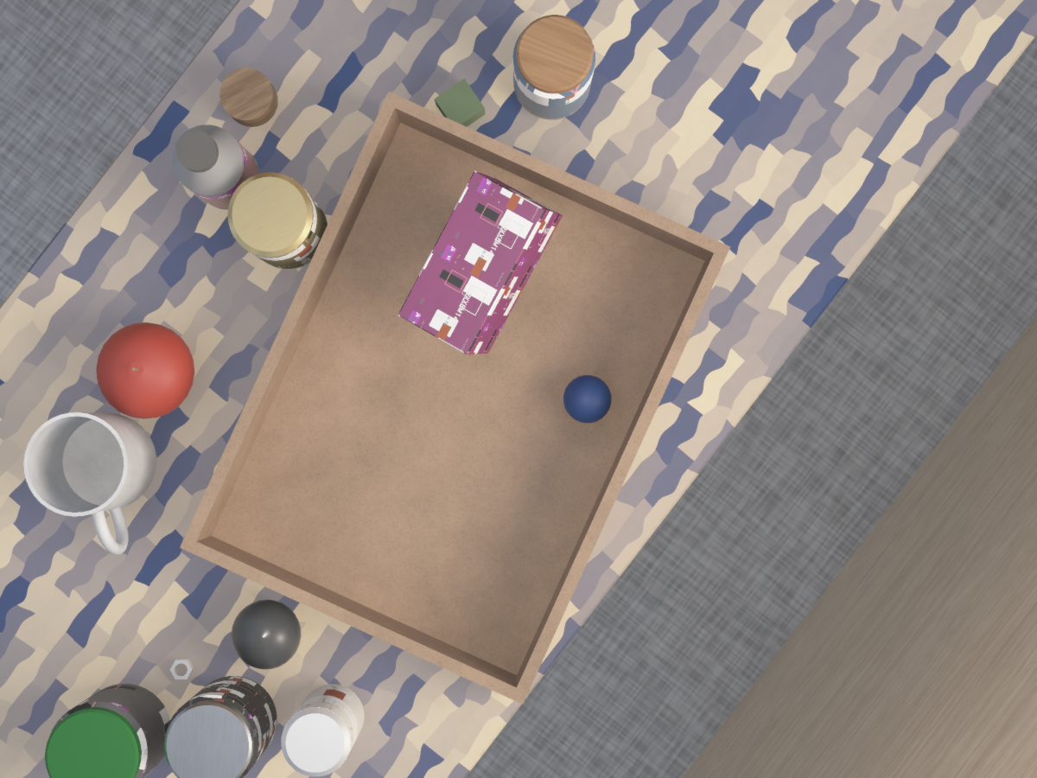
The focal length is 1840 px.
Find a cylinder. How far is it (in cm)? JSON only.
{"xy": [248, 97], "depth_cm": 151.4}
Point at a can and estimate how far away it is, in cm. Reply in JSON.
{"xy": [276, 220], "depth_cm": 142.3}
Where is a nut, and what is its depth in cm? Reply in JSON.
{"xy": [175, 672], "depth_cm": 153.3}
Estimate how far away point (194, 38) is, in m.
2.474
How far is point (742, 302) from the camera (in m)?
1.544
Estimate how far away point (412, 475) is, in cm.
153.8
